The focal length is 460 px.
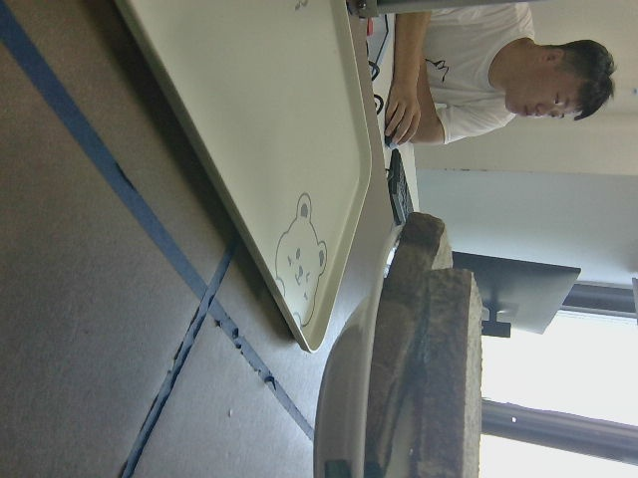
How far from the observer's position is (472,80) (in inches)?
54.70

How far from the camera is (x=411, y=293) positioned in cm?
16.3

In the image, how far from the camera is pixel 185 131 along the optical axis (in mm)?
238

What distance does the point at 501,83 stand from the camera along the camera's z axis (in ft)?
4.363

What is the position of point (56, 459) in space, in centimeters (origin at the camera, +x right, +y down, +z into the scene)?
(-10.5, 8.7, 18.4)

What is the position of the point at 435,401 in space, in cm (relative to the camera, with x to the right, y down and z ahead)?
(3.4, 4.7, 13.6)

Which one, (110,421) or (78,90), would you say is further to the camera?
(110,421)

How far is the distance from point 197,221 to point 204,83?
0.076 m

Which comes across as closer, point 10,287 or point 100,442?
point 10,287

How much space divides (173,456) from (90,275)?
124 millimetres

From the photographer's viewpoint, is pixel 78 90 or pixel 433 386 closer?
pixel 433 386

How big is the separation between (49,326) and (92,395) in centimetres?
4.1

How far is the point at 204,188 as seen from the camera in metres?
0.266

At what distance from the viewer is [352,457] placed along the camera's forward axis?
129mm

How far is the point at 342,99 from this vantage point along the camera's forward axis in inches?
19.13

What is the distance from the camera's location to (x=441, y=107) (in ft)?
4.785

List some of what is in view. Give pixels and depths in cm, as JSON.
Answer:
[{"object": "plate", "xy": [344, 398], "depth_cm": 14.3}, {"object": "operator", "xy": [538, 81], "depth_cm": 123.7}]

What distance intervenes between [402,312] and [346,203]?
1.231 feet
